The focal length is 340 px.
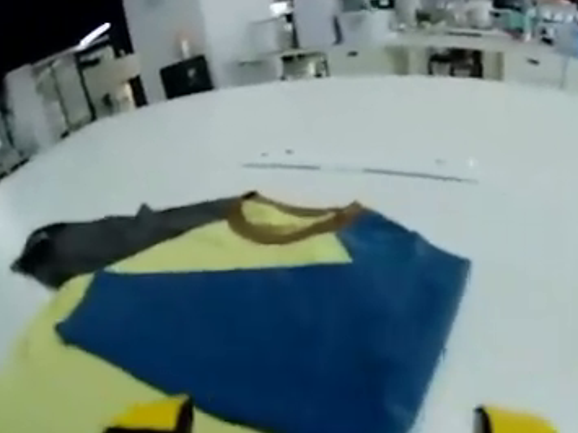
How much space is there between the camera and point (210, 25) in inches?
96.80

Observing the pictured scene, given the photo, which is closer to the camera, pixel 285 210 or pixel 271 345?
pixel 271 345

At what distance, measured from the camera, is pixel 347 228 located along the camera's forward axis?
0.281 metres

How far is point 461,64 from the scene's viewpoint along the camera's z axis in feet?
11.907

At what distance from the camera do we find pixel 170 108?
1099 millimetres

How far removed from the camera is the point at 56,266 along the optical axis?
0.343 meters

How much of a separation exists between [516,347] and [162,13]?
3293mm

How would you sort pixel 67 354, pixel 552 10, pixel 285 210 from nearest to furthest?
pixel 67 354, pixel 285 210, pixel 552 10

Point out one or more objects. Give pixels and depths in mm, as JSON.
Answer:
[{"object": "brown collar", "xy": [290, 218], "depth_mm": 312}, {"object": "blue sleeve", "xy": [279, 332], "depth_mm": 202}]

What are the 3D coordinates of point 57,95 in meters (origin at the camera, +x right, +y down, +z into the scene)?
(-3.699, -1.982, 4.304)

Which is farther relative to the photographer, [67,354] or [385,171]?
[385,171]

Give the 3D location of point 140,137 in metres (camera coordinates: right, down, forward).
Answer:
(-0.381, -0.206, 0.807)

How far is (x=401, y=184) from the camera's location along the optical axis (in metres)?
0.329

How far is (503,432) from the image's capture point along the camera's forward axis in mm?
69

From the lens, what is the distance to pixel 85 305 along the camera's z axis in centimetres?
26.5

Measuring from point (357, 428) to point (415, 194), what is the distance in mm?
228

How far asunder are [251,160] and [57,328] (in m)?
0.323

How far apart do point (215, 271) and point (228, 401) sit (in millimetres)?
119
